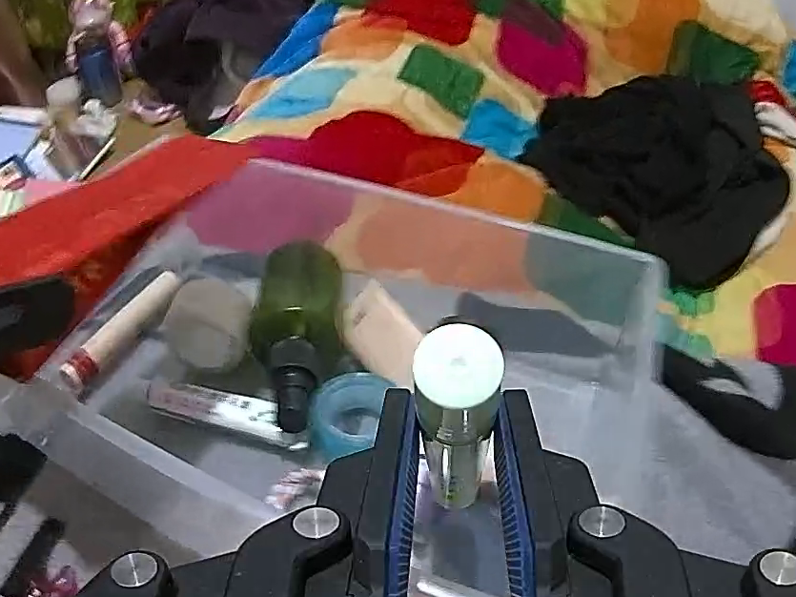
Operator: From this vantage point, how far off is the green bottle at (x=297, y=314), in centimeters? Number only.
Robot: 24.4
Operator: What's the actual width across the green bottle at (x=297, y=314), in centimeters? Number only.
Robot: 4.0
